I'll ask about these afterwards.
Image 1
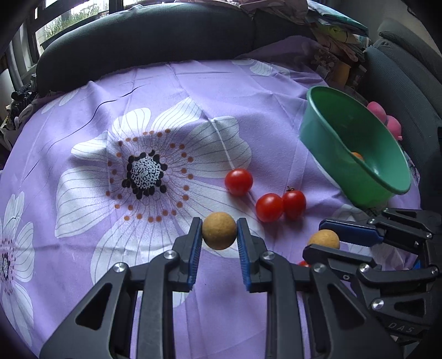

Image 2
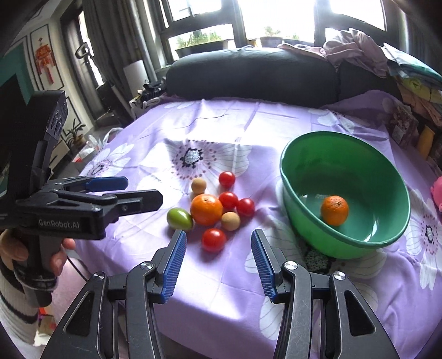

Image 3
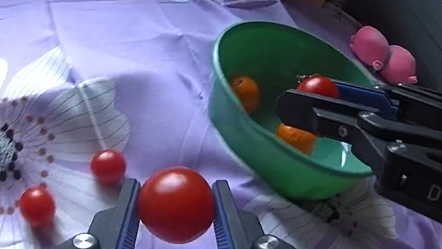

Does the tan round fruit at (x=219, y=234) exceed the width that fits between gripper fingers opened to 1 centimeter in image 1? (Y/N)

Y

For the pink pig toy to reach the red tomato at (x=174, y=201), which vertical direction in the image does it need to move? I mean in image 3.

down

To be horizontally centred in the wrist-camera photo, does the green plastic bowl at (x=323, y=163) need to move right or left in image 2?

left

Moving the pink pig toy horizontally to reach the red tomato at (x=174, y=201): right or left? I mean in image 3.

left

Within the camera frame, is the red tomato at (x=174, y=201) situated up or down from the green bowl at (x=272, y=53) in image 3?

down

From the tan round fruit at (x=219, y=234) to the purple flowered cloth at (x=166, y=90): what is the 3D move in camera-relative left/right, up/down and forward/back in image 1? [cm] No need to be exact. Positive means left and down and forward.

[10, -20, 15]

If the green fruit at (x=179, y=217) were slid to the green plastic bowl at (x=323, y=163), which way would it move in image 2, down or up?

up

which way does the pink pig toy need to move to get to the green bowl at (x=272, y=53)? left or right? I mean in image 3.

left

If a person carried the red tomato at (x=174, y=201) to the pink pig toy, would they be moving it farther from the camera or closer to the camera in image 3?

farther

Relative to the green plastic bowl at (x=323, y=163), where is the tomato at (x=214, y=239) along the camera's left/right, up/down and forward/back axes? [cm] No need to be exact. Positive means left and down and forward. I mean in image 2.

[19, 11, -6]

